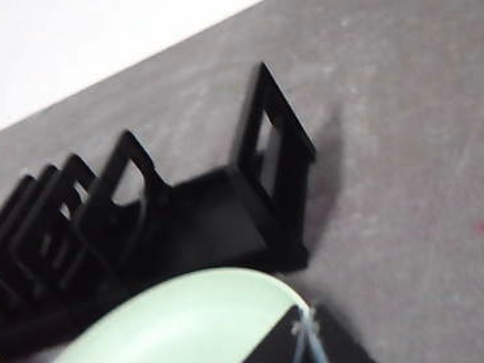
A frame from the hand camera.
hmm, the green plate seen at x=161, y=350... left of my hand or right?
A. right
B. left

B

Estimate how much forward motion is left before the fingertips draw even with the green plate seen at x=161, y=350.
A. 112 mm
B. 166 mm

B

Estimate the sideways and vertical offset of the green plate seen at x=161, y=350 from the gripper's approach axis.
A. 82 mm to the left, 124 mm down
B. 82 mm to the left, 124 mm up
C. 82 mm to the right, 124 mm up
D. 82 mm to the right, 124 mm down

A

